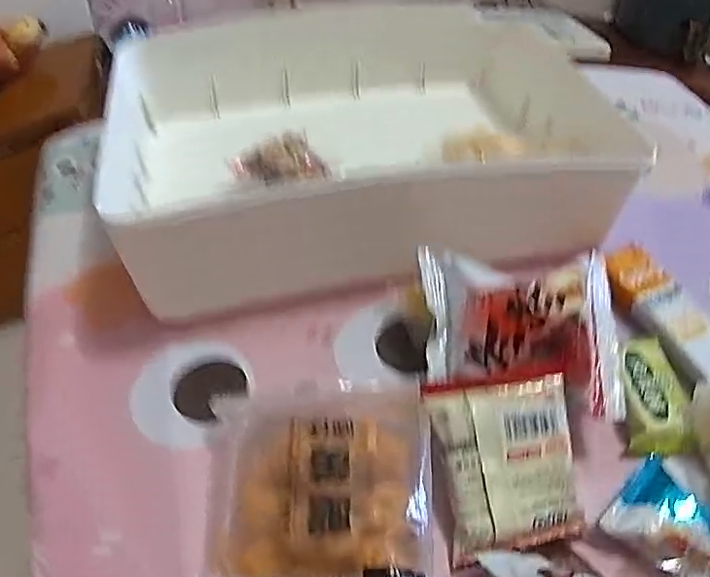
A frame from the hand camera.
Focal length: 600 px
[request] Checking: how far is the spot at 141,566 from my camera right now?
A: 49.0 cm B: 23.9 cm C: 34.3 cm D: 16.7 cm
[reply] B: 23.9 cm
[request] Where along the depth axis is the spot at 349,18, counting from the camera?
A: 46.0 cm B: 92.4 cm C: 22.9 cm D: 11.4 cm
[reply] A: 46.0 cm
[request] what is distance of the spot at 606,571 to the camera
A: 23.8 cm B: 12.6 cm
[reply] A: 23.8 cm
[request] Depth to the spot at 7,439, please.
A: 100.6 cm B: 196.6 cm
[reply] A: 100.6 cm
